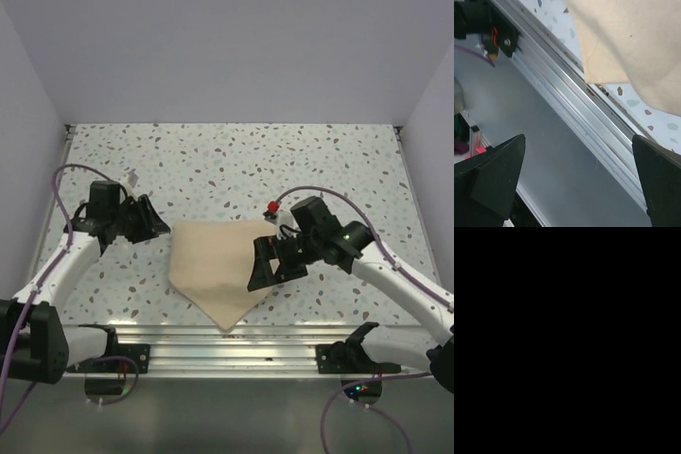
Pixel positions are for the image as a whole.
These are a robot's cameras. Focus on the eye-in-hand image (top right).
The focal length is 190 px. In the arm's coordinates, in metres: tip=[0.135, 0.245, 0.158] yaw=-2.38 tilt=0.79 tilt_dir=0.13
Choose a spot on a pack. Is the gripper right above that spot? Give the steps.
Pack: pixel (652, 47)
Spot straight below the gripper: (648, 93)
Error right in the picture ≈ 0.019 m
Error up in the picture ≈ 0.065 m
Picture right, in the arm's axes = (cos(yaw), sin(yaw)) = (cos(-2.38), sin(-2.38)) = (-0.724, -0.690)
Picture up, in the arm's axes = (-sin(yaw), cos(yaw)) = (0.690, -0.724)
Move = error right · picture right + error up · picture up = 0.019 · (-0.724, -0.690) + 0.065 · (0.690, -0.724) = (0.031, -0.060) m
Target = tip + move = (0.135, 0.245) + (0.031, -0.060) = (0.166, 0.185) m
Distance to move = √(0.031² + (-0.060)²) = 0.068 m
Lined up (within 0.02 m)? 0.068 ≥ 0.02, so no
